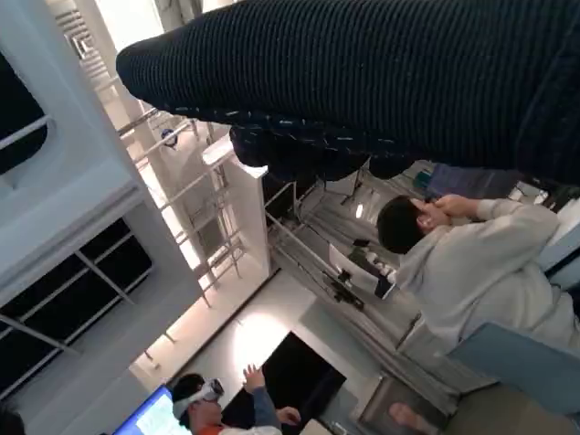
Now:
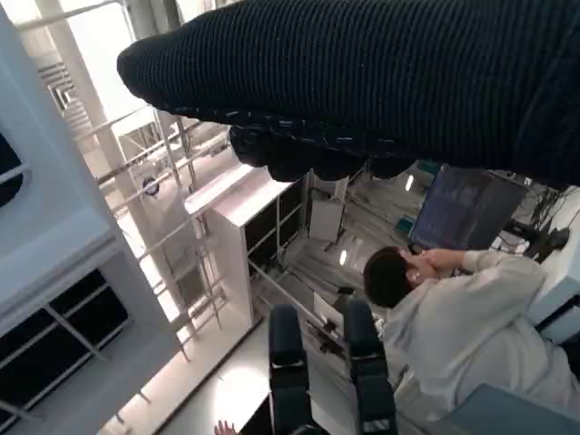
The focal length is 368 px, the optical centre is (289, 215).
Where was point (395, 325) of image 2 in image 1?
[407, 270]
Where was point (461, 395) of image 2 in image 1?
[466, 332]
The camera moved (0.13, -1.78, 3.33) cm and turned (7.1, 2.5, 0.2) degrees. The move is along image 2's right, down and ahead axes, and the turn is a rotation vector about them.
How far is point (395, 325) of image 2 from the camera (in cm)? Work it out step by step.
In image 1: (407, 270)
Lens distortion: small
Corrected for the turn = (407, 270) rotated by (-7.1, -2.5, -0.2) degrees = (393, 316)
Shift in y = 316 - 325 = -9 px, too small to triangulate
Estimated depth ≈ 105.8 cm
